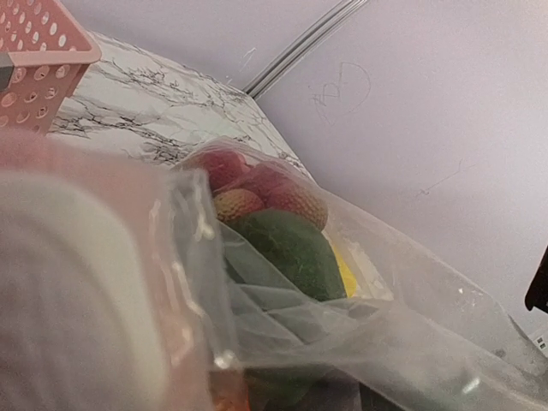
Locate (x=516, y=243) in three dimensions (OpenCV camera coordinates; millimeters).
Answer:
(517, 71, 480)

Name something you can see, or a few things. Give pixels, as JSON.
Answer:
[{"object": "dark green oval fruit", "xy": [287, 249]}, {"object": "pinkish-red round fruit", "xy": [215, 164]}]

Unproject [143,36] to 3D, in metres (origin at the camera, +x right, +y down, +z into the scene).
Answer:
(-0.219, -0.282, 0.372)

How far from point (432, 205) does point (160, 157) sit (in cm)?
53.5

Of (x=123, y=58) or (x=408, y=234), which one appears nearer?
(x=123, y=58)

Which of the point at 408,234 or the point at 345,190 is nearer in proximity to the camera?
the point at 408,234

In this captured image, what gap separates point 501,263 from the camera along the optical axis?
0.50 m

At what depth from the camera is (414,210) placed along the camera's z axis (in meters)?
0.57

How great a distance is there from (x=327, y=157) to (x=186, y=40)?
392 mm

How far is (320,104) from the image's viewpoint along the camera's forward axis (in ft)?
2.10

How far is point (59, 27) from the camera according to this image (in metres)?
0.12

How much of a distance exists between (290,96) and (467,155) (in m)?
0.43

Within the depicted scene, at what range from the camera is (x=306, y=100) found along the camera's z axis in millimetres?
656

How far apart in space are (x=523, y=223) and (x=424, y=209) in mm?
240

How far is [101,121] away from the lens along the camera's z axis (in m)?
0.22

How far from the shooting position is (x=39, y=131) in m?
0.13

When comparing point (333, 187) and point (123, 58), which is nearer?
point (123, 58)

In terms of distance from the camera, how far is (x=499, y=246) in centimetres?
49.8
